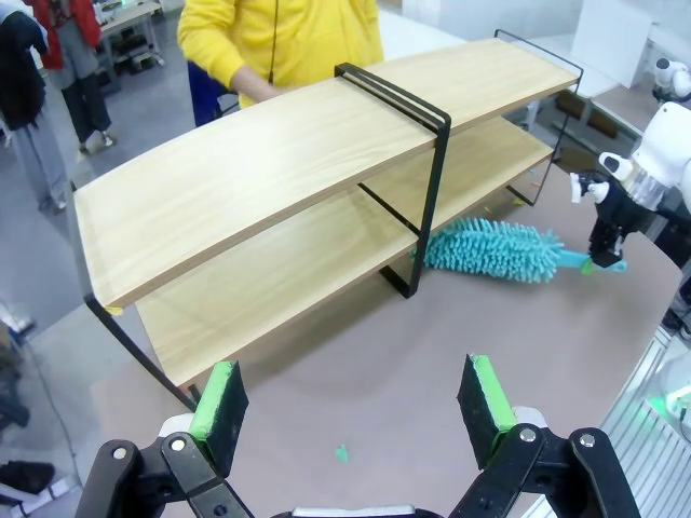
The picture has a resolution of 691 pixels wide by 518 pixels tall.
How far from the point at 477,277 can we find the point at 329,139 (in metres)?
0.433

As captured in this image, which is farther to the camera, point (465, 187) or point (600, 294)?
point (600, 294)

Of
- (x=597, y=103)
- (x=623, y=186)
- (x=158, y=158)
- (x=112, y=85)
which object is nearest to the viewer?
(x=158, y=158)

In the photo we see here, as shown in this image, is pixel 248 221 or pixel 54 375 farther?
pixel 54 375

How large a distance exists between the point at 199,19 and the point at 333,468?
874mm

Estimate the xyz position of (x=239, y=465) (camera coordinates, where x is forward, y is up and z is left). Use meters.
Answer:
(0.520, -0.301, 0.159)

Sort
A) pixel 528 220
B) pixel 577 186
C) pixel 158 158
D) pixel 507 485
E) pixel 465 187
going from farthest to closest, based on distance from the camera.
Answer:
pixel 528 220
pixel 465 187
pixel 577 186
pixel 158 158
pixel 507 485

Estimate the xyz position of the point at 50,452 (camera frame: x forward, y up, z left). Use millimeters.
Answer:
(1076, -729, 1143)

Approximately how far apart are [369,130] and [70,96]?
2.401m

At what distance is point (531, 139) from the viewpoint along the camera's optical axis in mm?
735

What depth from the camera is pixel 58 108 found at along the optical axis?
276.9cm

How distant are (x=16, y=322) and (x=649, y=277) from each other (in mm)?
2454

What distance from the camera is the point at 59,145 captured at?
7.751 ft

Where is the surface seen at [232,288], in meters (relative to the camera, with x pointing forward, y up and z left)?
(0.527, -0.033, 0.156)

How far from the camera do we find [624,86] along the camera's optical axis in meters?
1.282

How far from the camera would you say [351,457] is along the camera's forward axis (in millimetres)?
530

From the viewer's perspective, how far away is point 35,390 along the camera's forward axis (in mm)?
1228

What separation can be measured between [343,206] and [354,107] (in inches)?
7.19

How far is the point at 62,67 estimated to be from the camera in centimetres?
162.8

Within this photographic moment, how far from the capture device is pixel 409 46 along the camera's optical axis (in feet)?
4.725

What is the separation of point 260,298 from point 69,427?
1287mm

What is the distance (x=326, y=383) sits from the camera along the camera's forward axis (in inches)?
23.77

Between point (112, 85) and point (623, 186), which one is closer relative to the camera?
point (623, 186)
